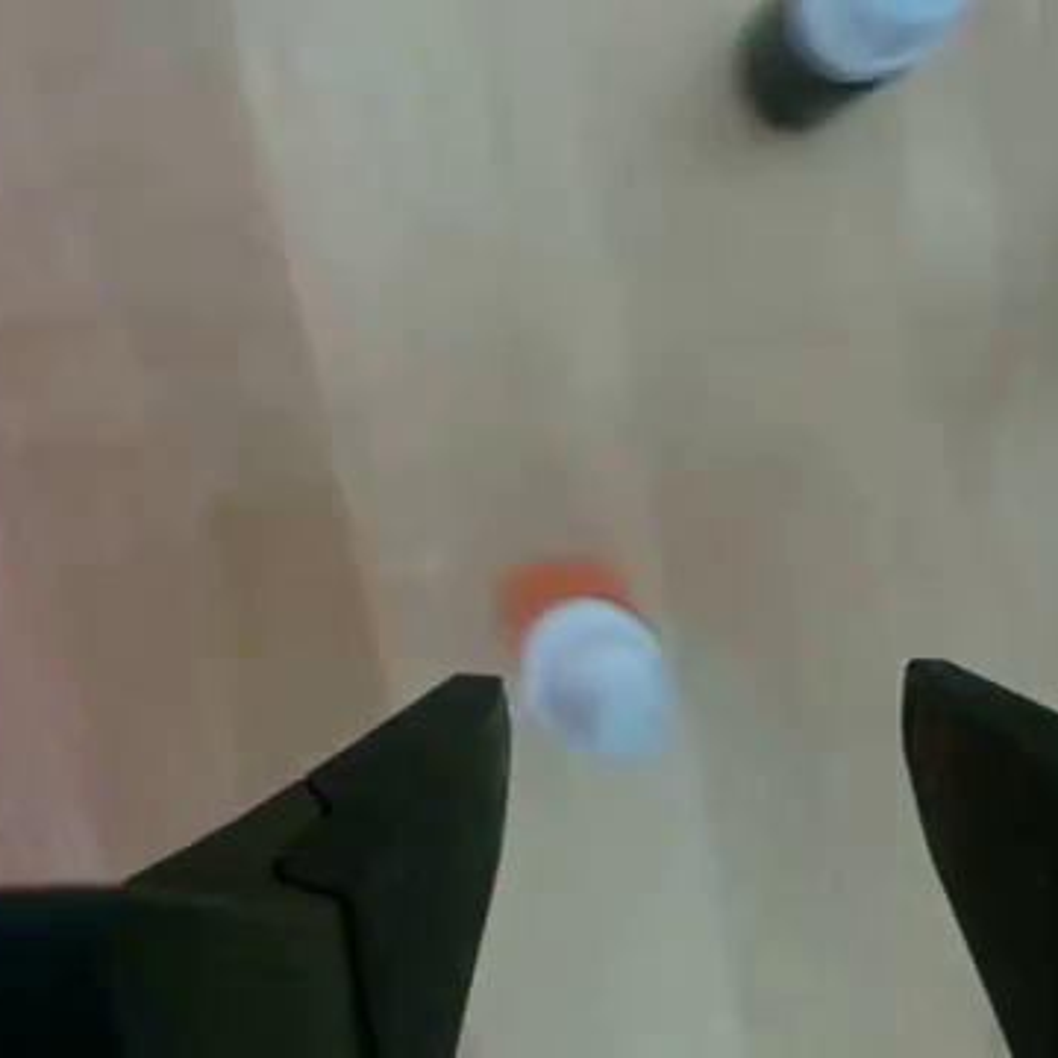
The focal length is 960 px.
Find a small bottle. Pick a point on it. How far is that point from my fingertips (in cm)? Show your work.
Where the fingertips would meet: at (704, 693), depth ≈ 10.9 cm
Small bottle: at (598, 677), depth ≈ 11.6 cm
Ahead = object depth − fingertip depth = 11.6 − 10.9 = 0.7 cm
Right of the fingertips ≈ -1.2 cm
Down from the fingertips ≈ -0.1 cm
Distance = √(ahead² + right² + down²) = √(0.7² + (-1.2)² + (-0.1)²) = 1.4 cm
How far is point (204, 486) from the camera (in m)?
0.143
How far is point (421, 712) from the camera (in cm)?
8.8
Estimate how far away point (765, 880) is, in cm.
17.0
